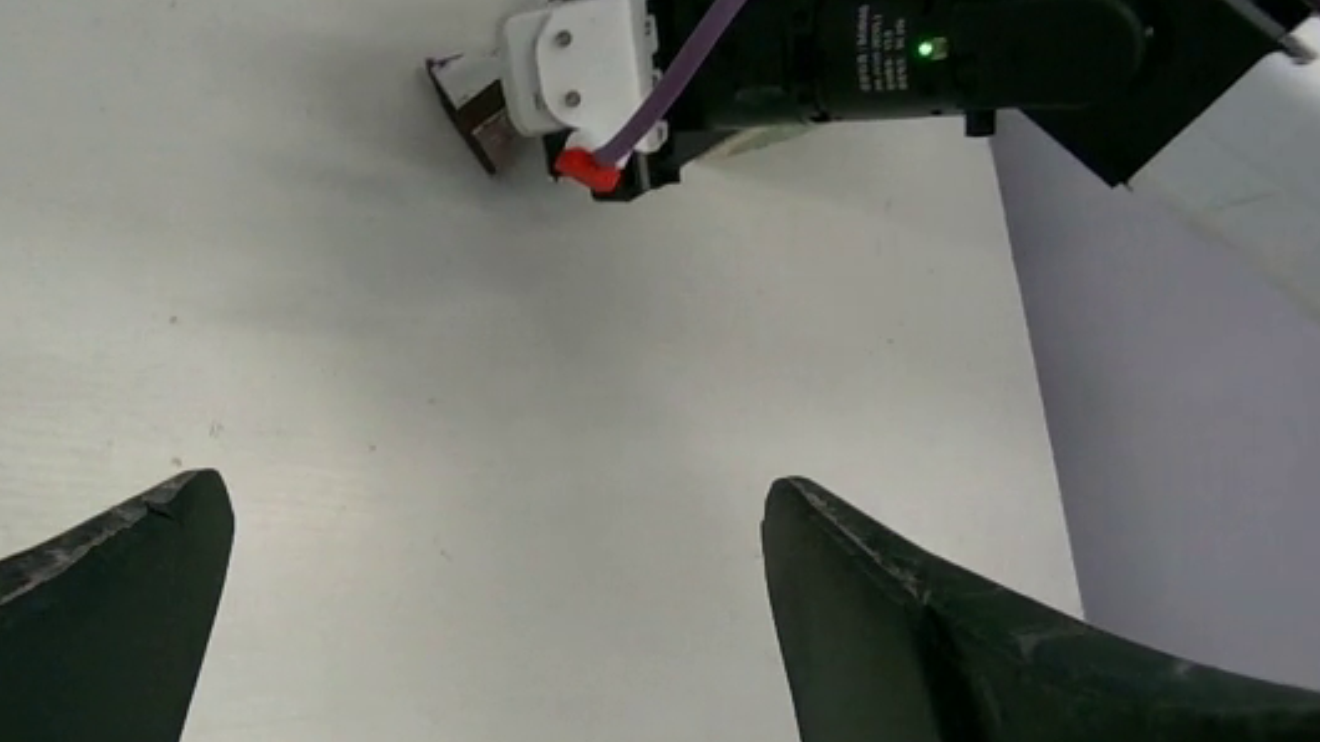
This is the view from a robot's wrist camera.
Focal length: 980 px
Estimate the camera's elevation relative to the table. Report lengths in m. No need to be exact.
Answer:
0.37 m
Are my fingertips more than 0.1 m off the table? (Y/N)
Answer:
Y
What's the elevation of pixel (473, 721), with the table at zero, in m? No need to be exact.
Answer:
0.00 m
